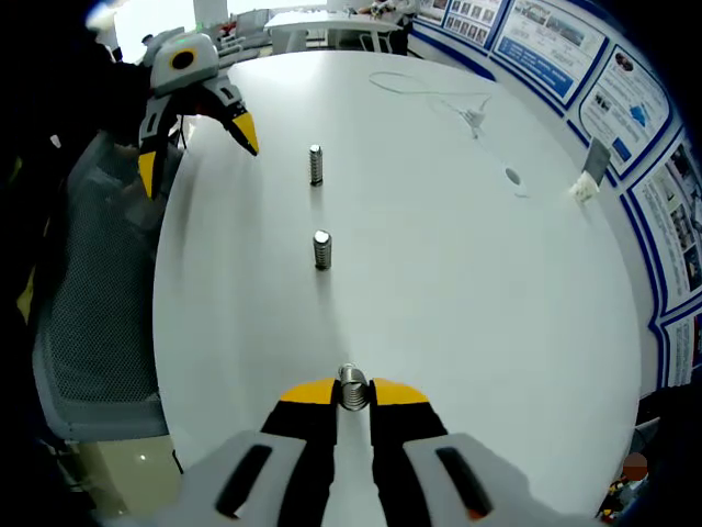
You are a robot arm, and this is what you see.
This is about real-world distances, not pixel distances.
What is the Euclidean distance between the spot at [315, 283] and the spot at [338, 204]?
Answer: 10.2 cm
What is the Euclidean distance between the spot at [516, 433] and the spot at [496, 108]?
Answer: 82.3 cm
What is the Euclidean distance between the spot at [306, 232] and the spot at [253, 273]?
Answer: 7.4 cm
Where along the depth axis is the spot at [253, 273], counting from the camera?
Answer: 22.6 cm
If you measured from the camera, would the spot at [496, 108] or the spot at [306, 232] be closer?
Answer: The spot at [306, 232]
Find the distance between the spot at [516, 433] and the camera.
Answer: 18.5 cm
